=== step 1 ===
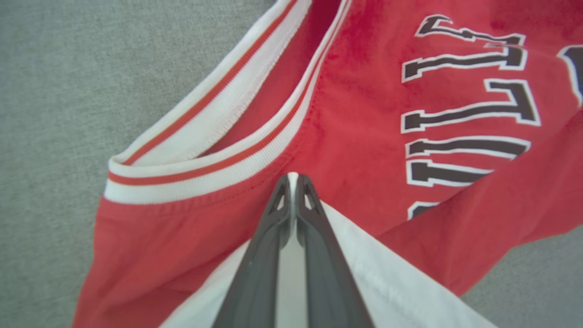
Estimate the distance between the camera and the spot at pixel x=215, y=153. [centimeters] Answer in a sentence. The photo places the spot at pixel x=215, y=153 at a depth of 9.6 cm.
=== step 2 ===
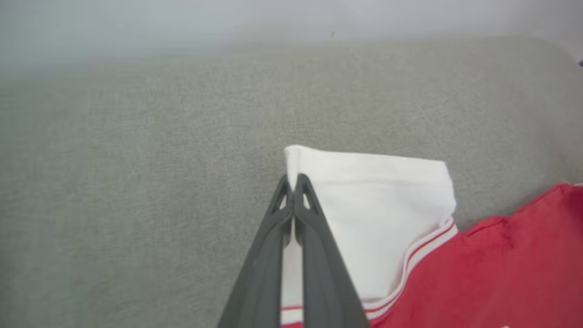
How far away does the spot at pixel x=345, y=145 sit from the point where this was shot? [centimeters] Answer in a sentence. In camera coordinates, the spot at pixel x=345, y=145 has a depth of 19.8 cm.
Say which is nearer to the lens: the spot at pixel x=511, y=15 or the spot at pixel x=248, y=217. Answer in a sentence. In this photo, of the spot at pixel x=511, y=15 and the spot at pixel x=248, y=217, the one closer to the camera is the spot at pixel x=248, y=217.
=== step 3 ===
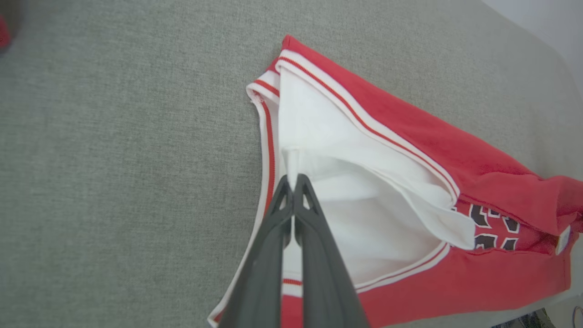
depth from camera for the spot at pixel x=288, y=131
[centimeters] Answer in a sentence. The spot at pixel x=288, y=131 appears at a camera distance of 13.6 cm.
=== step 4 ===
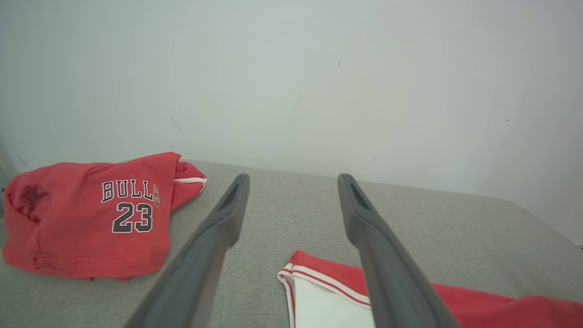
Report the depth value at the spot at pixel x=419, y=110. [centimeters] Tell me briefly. The depth of the spot at pixel x=419, y=110 is 61.0 cm.
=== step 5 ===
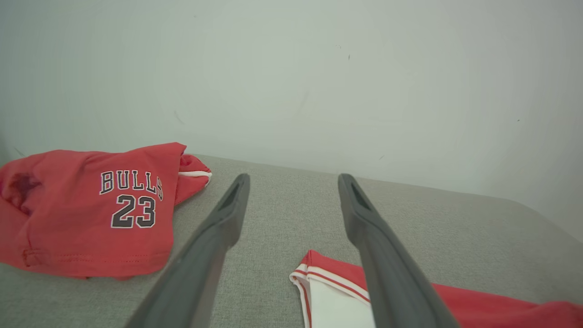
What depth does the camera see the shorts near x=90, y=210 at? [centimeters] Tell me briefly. The depth of the shorts near x=90, y=210 is 18.8 cm.
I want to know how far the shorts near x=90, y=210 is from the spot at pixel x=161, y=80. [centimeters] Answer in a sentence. The distance separating the shorts near x=90, y=210 and the spot at pixel x=161, y=80 is roughly 44.3 cm.
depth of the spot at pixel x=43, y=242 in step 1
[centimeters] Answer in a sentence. Looking through the camera, the spot at pixel x=43, y=242 in step 1 is about 9.0 cm away.
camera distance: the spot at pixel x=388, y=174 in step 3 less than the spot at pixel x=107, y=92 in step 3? nope
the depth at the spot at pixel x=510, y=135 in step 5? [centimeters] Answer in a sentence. The distance from the camera to the spot at pixel x=510, y=135 in step 5 comes out to 63.1 cm.
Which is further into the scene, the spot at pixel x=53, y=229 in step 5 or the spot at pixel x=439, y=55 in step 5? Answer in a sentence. Comparing the spot at pixel x=53, y=229 in step 5 with the spot at pixel x=439, y=55 in step 5, the object at greater depth is the spot at pixel x=439, y=55 in step 5.
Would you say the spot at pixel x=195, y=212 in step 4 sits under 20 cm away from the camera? nope
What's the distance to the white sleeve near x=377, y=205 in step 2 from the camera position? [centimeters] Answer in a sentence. The distance between the lens and the white sleeve near x=377, y=205 in step 2 is 16.0 cm.
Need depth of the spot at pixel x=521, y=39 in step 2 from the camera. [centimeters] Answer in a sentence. The distance from the camera to the spot at pixel x=521, y=39 in step 2 is 33.5 cm.
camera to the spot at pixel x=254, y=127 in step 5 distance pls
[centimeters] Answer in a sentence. The distance from the camera to the spot at pixel x=254, y=127 in step 5 is 59.8 cm.
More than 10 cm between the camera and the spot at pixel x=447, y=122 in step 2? yep
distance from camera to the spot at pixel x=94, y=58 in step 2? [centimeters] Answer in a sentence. The depth of the spot at pixel x=94, y=58 in step 2 is 32.5 cm.
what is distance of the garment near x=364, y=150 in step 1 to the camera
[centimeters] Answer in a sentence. The garment near x=364, y=150 in step 1 sits 10.8 cm from the camera.
